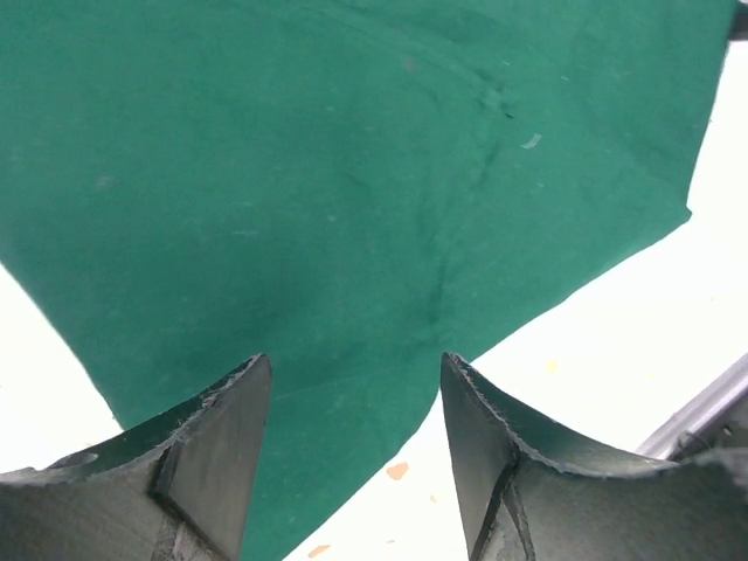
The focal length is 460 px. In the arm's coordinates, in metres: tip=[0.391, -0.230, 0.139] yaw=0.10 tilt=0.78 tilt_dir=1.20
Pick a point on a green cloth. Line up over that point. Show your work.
Green cloth: pixel (348, 189)
Going straight down, the gripper lands at: (295, 311)
Gap right in the image ≈ 0.027 m
Gap up in the image ≈ 0.057 m
Image right, in the arm's axes = (cos(yaw), sin(yaw)) = (cos(0.10), sin(0.10)) = (0.995, 0.100)
Image up, in the arm's axes = (-sin(yaw), cos(yaw)) = (-0.100, 0.995)
Move = gap right × image right + gap up × image up = 0.027 × (0.995, 0.100) + 0.057 × (-0.100, 0.995) = (0.021, 0.059) m
Goal = tip + move = (0.391, -0.230) + (0.021, 0.059) = (0.412, -0.171) m
Length of the move = √(0.021² + 0.059²) = 0.063 m
Lined up before the move (within 0.02 m)? 0.063 ≥ 0.02, so no
